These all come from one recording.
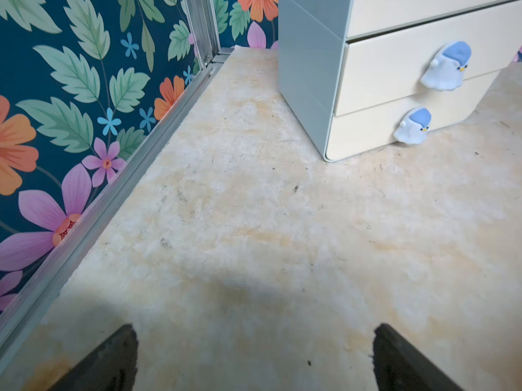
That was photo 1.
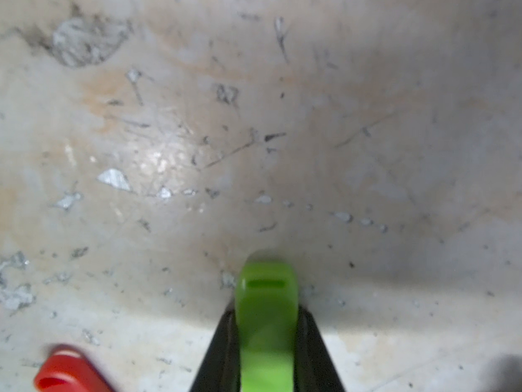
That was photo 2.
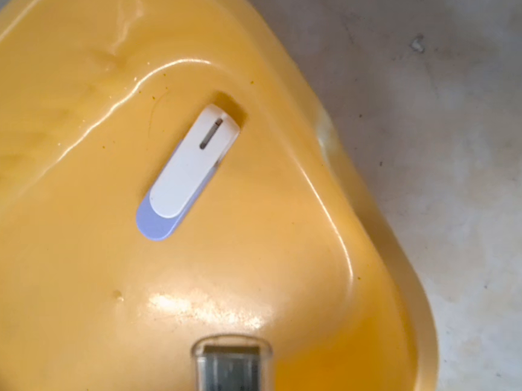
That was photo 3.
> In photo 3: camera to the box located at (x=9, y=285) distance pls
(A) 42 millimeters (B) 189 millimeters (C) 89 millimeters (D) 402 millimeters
B
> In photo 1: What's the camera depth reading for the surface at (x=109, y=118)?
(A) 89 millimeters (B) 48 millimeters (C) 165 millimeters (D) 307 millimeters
D
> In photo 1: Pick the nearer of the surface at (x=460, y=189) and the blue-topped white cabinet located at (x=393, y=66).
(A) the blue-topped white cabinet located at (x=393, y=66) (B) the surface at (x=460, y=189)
A
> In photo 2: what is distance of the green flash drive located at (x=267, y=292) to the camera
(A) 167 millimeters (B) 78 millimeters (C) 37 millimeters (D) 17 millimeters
B
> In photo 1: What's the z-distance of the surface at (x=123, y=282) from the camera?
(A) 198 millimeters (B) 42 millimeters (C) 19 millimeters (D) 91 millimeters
A
